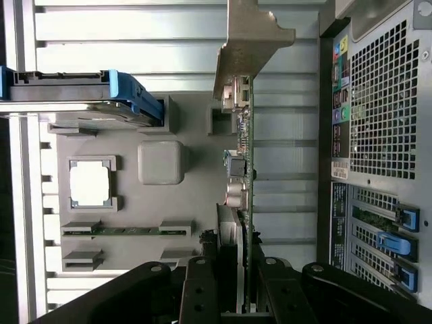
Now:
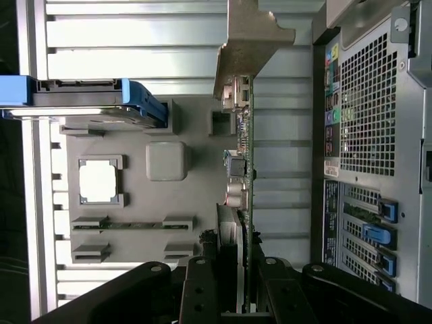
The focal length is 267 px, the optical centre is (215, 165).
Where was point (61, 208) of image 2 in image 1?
[51, 212]
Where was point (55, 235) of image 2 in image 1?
[45, 241]
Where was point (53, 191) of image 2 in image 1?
[43, 194]
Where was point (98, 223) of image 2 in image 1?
[89, 229]
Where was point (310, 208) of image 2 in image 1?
[316, 212]
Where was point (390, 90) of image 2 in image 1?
[410, 83]
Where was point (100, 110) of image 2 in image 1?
[86, 105]
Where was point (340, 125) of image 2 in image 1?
[350, 123]
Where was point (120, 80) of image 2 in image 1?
[107, 72]
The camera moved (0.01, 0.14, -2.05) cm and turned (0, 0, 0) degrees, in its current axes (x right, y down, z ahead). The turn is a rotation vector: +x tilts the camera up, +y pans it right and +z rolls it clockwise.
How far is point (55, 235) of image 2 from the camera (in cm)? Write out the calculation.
Same point in image 1: (45, 241)
Lens distortion: small
Corrected for the turn = (45, 241) rotated by (0, 0, 0) degrees = (45, 241)
Shift in x = 45 - 55 = -10 px
Pixels from centre = 45 - 215 = -170 px
Depth = (focal length * move right - pixels from centre * move ahead) / shift = (267 * 0.01 - (-170) * (-2.05)) / (-10) = (2.67 - 348.5) / (-10) = -345.83 / (-10) = 34.6 cm
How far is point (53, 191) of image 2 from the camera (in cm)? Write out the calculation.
Same point in image 1: (43, 194)
Lens distortion: small
Corrected for the turn = (43, 194) rotated by (0, 0, 0) degrees = (43, 194)
Shift in x = 43 - 53 = -10 px
Pixels from centre = 43 - 215 = -172 px
Depth = (focal length * move right - pixels from centre * move ahead) / shift = (267 * 0.01 - (-172) * (-2.05)) / (-10) = (2.67 - 352.6) / (-10) = -349.93 / (-10) = 35.0 cm
